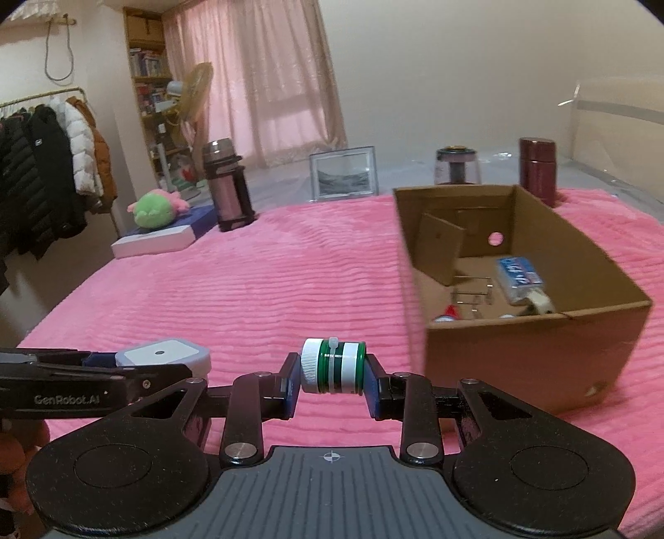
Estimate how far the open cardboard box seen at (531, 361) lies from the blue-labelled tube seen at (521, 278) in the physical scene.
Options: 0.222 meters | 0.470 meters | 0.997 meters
0.222 meters
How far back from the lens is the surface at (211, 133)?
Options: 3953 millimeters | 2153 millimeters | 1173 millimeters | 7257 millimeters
2153 millimeters
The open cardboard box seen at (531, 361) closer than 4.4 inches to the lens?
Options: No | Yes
No
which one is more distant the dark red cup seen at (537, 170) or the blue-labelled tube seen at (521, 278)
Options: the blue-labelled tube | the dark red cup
the dark red cup
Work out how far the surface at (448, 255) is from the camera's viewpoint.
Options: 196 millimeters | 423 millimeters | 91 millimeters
423 millimeters
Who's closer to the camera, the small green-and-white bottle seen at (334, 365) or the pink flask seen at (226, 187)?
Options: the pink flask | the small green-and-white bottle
the small green-and-white bottle
